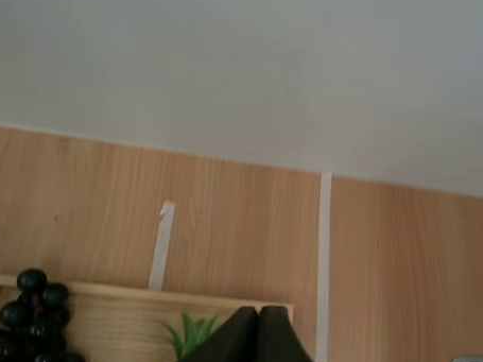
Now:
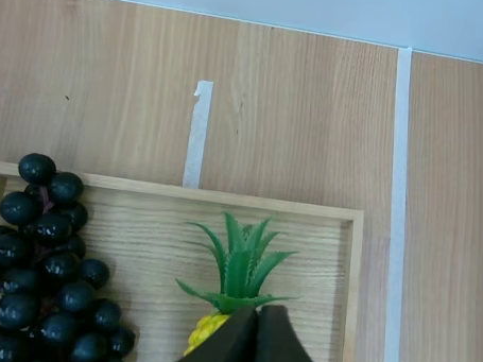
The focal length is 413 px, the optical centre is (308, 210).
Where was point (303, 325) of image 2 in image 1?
out of view
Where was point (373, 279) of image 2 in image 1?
out of view
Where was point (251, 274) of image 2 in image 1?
hidden
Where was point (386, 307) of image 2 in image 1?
out of view
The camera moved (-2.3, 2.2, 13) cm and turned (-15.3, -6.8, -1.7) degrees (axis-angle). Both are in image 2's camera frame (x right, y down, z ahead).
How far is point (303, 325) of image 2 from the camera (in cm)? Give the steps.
In image 1: out of view, so can't triangulate
Depth by eye ≈ 30.1 cm
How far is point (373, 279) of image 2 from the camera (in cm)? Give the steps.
In image 1: out of view, so can't triangulate
Depth by eye ≈ 32.4 cm
